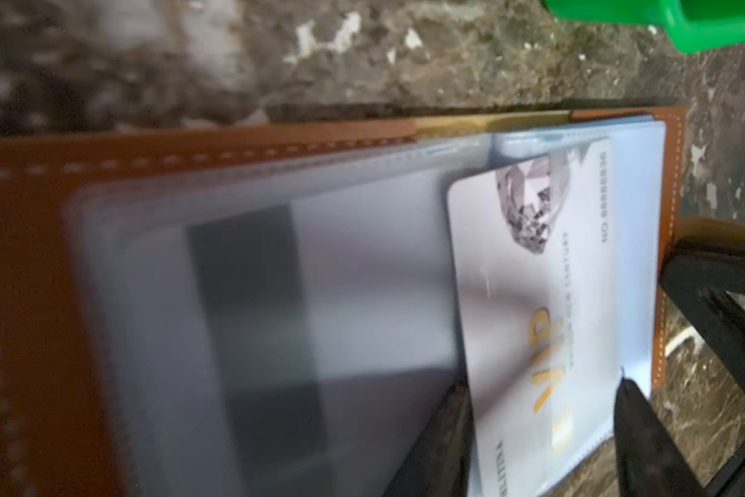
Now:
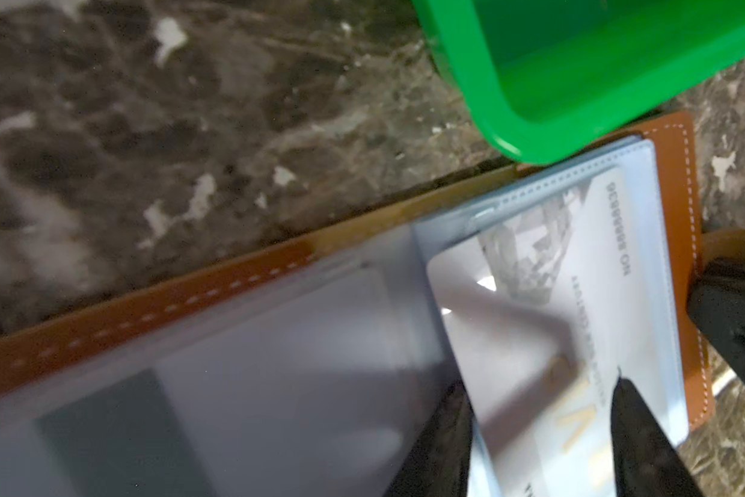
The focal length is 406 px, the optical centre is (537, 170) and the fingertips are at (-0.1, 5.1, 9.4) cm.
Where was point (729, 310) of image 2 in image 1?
[701, 275]
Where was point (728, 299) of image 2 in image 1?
[700, 266]
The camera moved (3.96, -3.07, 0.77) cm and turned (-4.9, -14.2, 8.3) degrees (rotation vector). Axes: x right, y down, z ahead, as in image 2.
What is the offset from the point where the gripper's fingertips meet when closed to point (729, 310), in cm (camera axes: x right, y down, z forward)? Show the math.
Match in image 1: (701, 275)
Lens distortion: small
Corrected for the turn = (701, 275) rotated by (4.9, 14.2, -8.3) degrees = (843, 216)
Disparity in x = 843 − 729 = 114 px
Pixels from centre = 843 − 537 = 306 px
Depth = (focal length × move right − pixels from centre × move ahead) ÷ disparity = (406 × 3.96 − 306 × 0.77) ÷ 114 = (1607.76 − 235.62) ÷ 114 = 1372.14 ÷ 114 = 12.0 cm
Right of the camera ≈ 5.7 cm
Down from the camera ≈ 3.9 cm
Offset = (right, down, depth) − fingertips = (5.7, 3.9, 12.0) − (-0.1, 5.1, 9.4) = (5.8, -1.2, 2.6) cm
Between the fingers? no
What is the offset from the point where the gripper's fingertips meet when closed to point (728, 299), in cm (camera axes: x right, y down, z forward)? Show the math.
Match in image 1: (700, 266)
Lens distortion: small
Corrected for the turn = (700, 266) rotated by (4.9, 14.2, -8.3) degrees = (841, 206)
Disparity in x = 841 − 728 = 113 px
Pixels from centre = 841 − 537 = 304 px
Depth = (focal length × move right − pixels from centre × move ahead) ÷ disparity = (406 × 3.96 − 304 × 0.77) ÷ 113 = (1607.76 − 234.08) ÷ 113 = 1373.68 ÷ 113 = 12.2 cm
Right of the camera ≈ 5.8 cm
Down from the camera ≈ 3.6 cm
Offset = (right, down, depth) − fingertips = (5.8, 3.6, 12.2) − (-0.1, 5.1, 9.4) = (5.9, -1.5, 2.8) cm
Between the fingers? no
